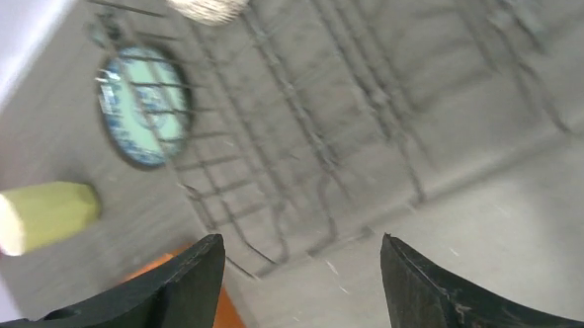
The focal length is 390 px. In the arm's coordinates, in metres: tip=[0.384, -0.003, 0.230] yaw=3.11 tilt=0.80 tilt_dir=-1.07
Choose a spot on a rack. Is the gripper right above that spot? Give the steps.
Rack: pixel (300, 253)
Where the gripper would land: (421, 172)
Gap right in the image ≈ -0.124 m
Gap up in the image ≈ -0.097 m
Image right, in the arm's axes = (cos(yaw), sin(yaw)) = (cos(3.11), sin(3.11)) = (-1.000, 0.032)
Image up, in the arm's axes = (-sin(yaw), cos(yaw)) = (-0.032, -1.000)
Move = gap right × image right + gap up × image up = -0.124 × (-1.000, 0.032) + (-0.097) × (-0.032, -1.000) = (0.127, 0.093) m
Target = tip + move = (0.384, -0.003) + (0.127, 0.093) = (0.511, 0.090) m
Length of the move = √(0.127² + 0.093²) = 0.157 m
Lined up (within 0.02 m)? 0.157 ≥ 0.02, so no
